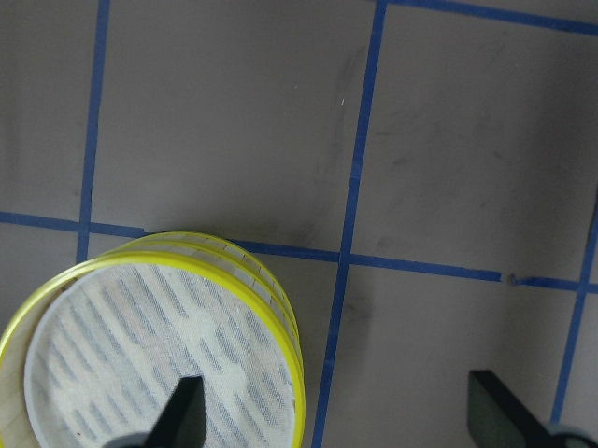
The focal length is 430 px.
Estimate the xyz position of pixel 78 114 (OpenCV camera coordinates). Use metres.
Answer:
(-0.203, -0.096, 0.389)

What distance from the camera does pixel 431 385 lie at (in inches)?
16.81

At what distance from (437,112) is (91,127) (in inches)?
12.48

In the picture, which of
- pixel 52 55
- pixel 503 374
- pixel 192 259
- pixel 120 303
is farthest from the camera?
pixel 503 374

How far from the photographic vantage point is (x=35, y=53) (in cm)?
38.1

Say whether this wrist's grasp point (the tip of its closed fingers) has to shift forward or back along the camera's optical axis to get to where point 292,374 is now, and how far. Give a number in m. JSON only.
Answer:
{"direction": "forward", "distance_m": 0.134}

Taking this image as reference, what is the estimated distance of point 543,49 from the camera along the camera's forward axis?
0.397m

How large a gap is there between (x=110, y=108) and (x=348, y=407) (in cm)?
36.2

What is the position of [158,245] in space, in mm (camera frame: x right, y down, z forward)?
(-111, 19, 329)

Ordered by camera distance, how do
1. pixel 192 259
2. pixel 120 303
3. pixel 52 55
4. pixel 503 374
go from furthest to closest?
pixel 503 374 > pixel 52 55 > pixel 120 303 > pixel 192 259

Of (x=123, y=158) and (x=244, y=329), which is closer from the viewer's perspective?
(x=244, y=329)

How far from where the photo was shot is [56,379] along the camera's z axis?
1.075ft

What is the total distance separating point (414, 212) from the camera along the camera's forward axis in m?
0.409

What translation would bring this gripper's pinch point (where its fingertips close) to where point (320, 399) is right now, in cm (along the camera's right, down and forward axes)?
(0.4, 11.5, 26.5)

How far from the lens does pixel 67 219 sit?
39.8cm

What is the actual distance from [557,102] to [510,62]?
0.193ft

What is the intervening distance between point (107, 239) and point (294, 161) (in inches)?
7.40

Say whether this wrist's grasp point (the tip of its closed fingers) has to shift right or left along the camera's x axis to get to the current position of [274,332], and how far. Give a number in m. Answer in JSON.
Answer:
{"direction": "left", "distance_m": 0.031}

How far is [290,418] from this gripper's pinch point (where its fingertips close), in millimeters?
194

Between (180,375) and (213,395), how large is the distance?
29 millimetres

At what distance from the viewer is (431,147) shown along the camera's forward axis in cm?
40.3

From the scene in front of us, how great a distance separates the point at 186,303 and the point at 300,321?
0.129 metres

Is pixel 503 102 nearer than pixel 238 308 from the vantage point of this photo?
No

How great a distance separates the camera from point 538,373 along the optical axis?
430 mm

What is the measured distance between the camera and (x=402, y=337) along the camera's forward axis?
16.56 inches

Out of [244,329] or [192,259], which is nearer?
[192,259]

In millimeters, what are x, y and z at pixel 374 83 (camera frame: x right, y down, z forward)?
(64, -126, 395)
